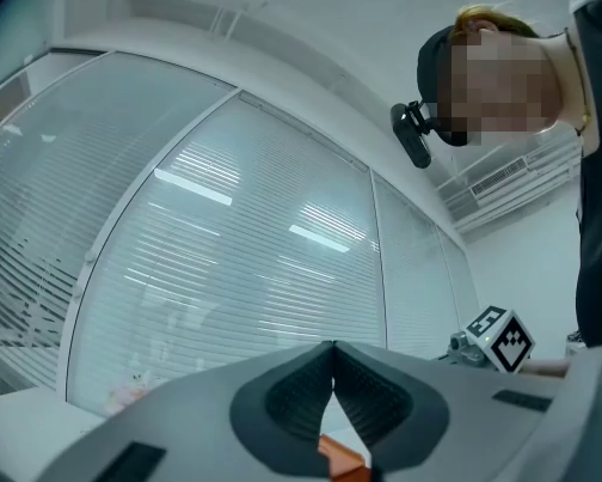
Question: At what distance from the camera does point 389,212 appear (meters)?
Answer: Close to 1.185 meters.

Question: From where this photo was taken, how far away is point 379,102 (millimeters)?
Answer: The depth is 1622 millimeters.

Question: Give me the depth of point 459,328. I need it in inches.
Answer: It's about 43.0 inches away.

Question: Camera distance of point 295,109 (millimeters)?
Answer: 1118 millimeters, roughly.

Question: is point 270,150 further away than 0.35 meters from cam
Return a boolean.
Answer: true

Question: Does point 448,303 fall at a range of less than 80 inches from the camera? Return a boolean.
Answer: true

